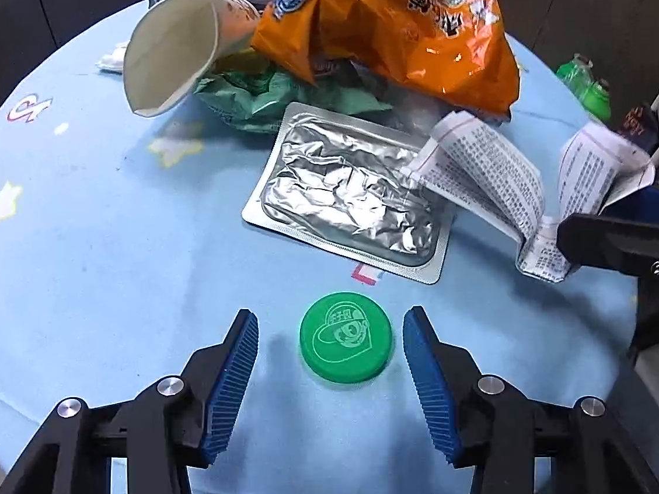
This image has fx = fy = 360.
Which is wider when you consider the real objects, the silver foil wrapper or the green cap at (346,336)?
the silver foil wrapper
is the orange bag at (433,38) down or up from the silver foil wrapper in the photo? one word answer
up
In the camera view, which way is the silver foil wrapper from the orange bag at (433,38): left or right?
left
How do I get the green cap at (346,336) to the location of the orange bag at (433,38)? Answer in camera directions: left/right, up/down, forward/back.
right: 1.9 inches / up: 5.5 inches / forward: 1.1 inches
